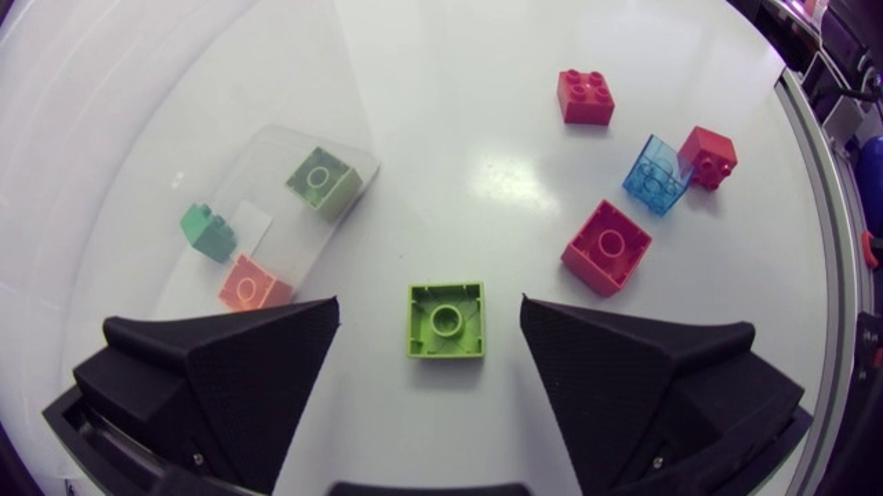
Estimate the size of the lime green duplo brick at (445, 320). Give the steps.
Physical span ≈ 3.2 cm
Opposite edges: (407, 320), (483, 320)
Apparent span = 483 - 407 = 76 px
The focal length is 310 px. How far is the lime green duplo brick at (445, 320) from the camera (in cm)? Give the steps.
Depth = focal length * physical span / apparent span = 310 * 3.2 / 76 = 13.1 cm
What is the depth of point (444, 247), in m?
0.160
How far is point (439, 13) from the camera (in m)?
0.264
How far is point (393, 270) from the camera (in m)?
0.160
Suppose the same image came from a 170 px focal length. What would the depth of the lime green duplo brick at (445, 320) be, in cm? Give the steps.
Depth = focal length * physical span / apparent span = 170 * 3.2 / 76 = 7.2 cm
